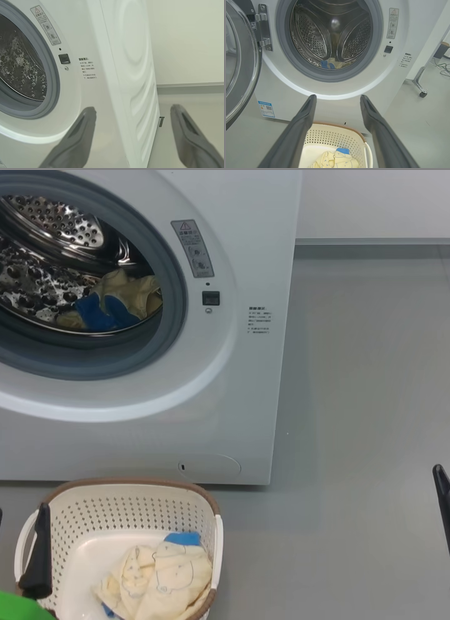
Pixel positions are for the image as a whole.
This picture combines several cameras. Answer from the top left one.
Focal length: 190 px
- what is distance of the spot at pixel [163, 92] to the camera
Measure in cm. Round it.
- Depth: 117cm.
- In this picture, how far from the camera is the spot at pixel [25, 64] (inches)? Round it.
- Roughly 26in from the viewpoint.
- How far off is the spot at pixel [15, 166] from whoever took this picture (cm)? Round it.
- Depth: 73cm.
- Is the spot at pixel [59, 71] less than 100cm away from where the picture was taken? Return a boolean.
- True
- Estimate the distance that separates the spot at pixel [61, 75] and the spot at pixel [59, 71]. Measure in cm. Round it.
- Approximately 1cm.
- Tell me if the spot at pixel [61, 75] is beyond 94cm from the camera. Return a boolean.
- False
